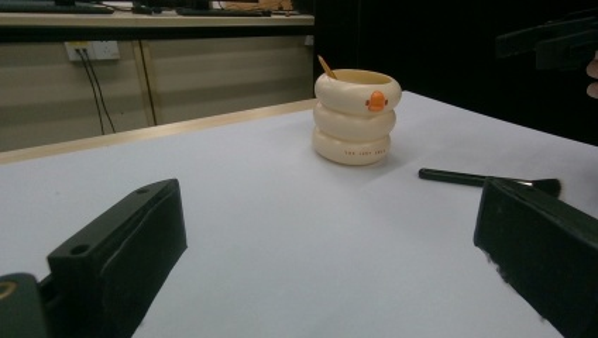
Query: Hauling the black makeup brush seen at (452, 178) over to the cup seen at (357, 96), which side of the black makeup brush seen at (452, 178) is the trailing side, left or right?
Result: Right.
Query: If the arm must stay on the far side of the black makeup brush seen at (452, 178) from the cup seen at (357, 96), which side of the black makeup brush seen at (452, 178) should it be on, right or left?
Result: Right.
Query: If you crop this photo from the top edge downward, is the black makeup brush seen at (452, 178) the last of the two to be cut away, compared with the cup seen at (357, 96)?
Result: Yes.
